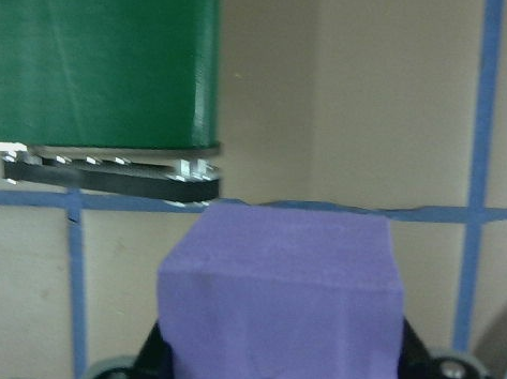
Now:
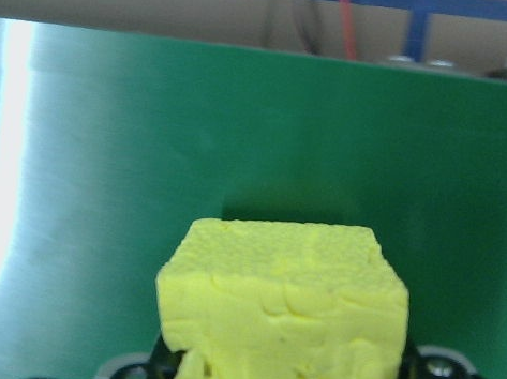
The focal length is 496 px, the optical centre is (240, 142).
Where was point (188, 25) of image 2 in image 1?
out of view
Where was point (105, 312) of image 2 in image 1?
out of view
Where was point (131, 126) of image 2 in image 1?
out of view
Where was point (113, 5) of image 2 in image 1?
out of view
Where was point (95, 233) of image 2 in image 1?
out of view
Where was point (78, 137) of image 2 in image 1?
out of view
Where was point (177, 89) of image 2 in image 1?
out of view
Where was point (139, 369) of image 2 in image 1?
on the gripper
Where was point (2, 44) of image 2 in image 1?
out of view
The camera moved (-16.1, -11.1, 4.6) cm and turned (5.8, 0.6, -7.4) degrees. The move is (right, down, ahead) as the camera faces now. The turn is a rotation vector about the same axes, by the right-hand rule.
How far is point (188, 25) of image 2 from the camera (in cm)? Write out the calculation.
Match in image 1: out of view, so can't triangulate
Depth by eye: about 24.8 cm
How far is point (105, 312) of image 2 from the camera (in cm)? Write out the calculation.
Match in image 1: out of view, so can't triangulate
Depth by eye: about 19.0 cm
